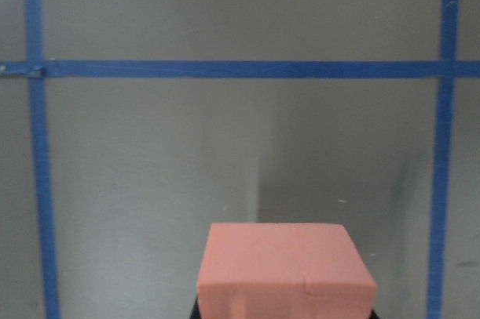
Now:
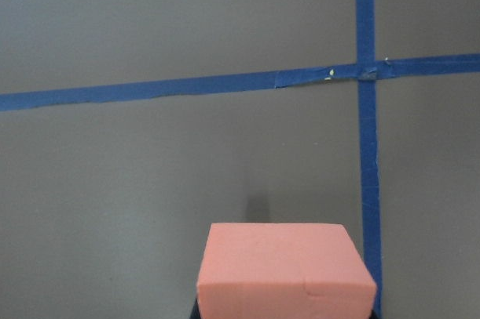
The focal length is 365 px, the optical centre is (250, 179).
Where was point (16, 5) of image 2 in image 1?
out of view
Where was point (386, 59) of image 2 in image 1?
[55, 59]
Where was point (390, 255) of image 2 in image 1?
[63, 239]
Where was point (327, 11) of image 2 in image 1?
[1, 10]
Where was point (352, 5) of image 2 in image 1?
[24, 5]
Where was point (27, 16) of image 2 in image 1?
out of view
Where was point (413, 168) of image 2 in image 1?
[81, 161]
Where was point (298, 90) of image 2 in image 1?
out of view
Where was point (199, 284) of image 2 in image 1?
moved
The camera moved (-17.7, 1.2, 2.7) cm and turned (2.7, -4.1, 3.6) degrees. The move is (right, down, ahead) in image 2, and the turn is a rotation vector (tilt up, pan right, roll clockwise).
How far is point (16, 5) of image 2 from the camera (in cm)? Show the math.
Match in image 1: out of view, so can't triangulate
Depth ~ 21.2 cm
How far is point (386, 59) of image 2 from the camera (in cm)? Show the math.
Match in image 1: (55, 59)
Lens distortion: small
Corrected for the turn = (55, 59) rotated by (-2.7, 4.1, -3.6) degrees = (83, 93)
Disparity in x = 83 - 386 = -303 px
Pixels from centre = 83 - 250 = -167 px
Depth = (focal length * move right - pixels from centre * move ahead) / disparity = (365 * (-17.7) - (-167) * 2.7) / (-303) = (-6460.5 - (-450.9)) / (-303) = -6009.6 / (-303) = 19.8 cm
